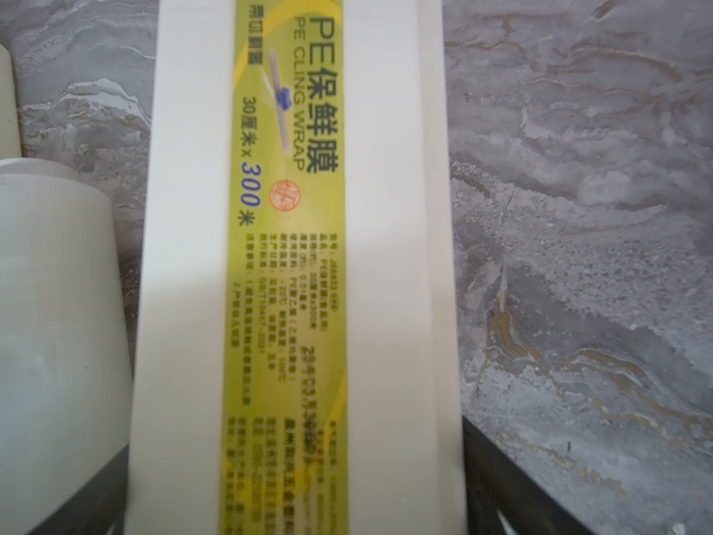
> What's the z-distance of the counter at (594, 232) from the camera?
Somewhere near 175mm.
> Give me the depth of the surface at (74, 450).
Depth: 117mm.
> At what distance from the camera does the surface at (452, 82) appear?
Roughly 180mm.
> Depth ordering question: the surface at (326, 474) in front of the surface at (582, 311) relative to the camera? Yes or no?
Yes.
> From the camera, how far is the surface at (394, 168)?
Maybe 78mm.
